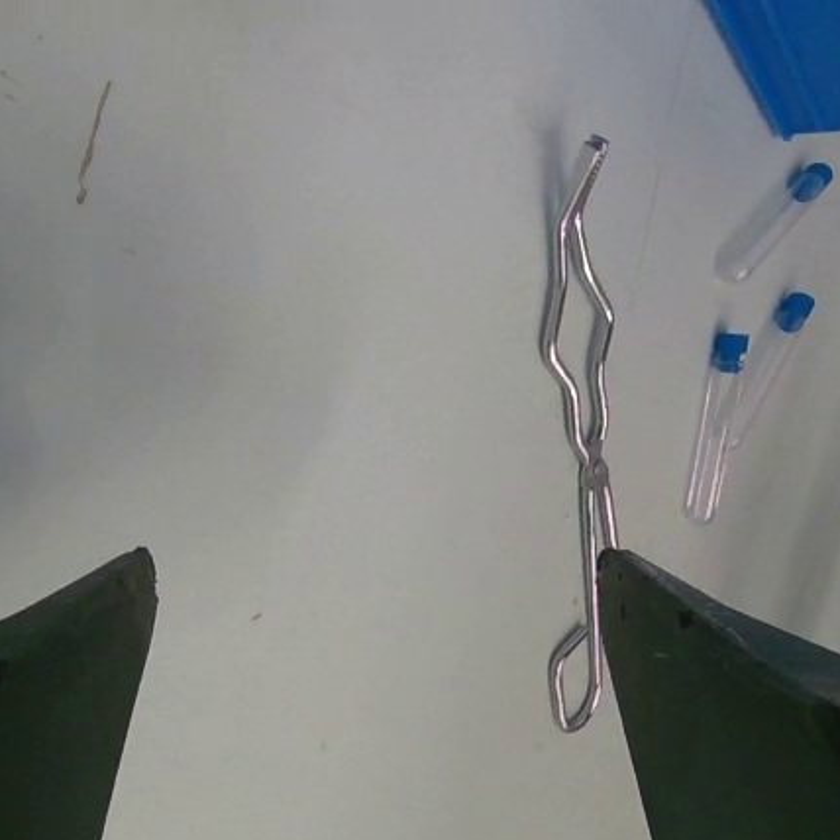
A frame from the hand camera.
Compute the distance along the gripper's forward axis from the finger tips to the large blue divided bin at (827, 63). 22 cm
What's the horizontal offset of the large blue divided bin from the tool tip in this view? 17 cm to the right
